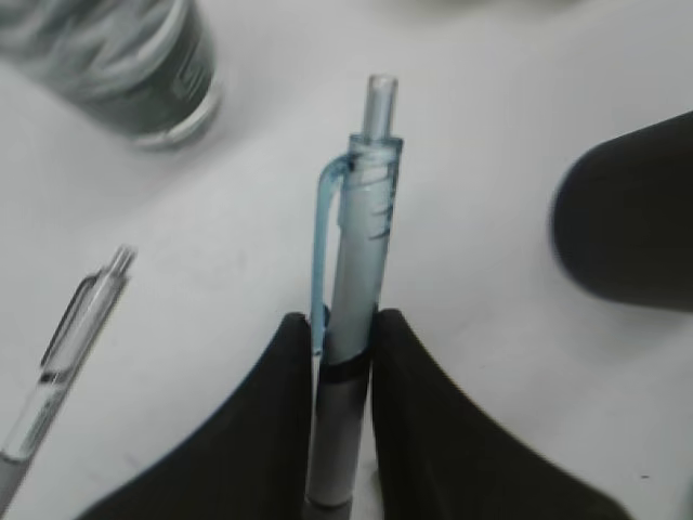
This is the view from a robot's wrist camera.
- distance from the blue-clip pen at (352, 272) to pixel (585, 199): 5.8 in.
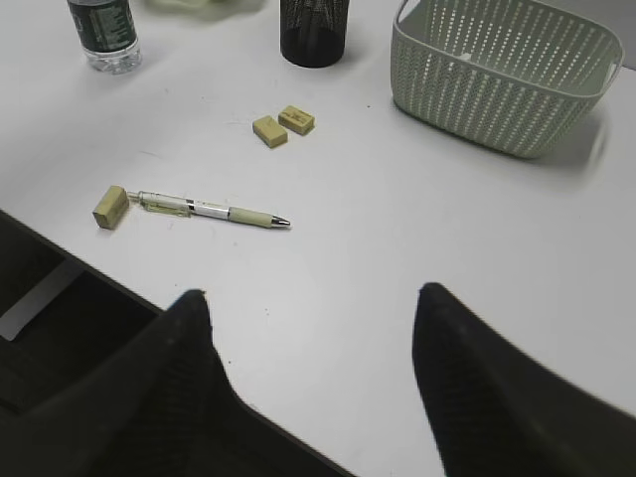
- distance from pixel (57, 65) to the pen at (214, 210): 11.2 in.
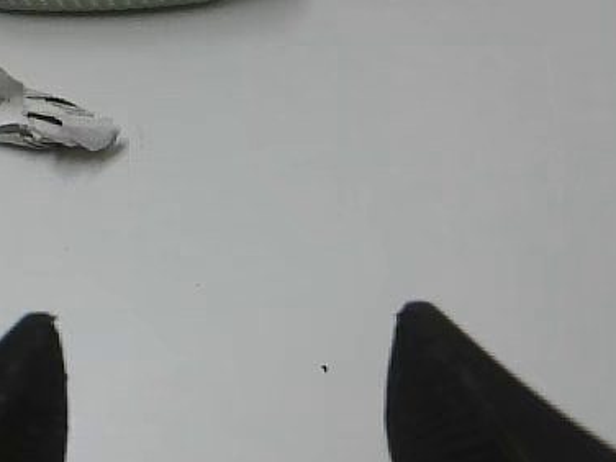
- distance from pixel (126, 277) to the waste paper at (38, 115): 4.4 in.
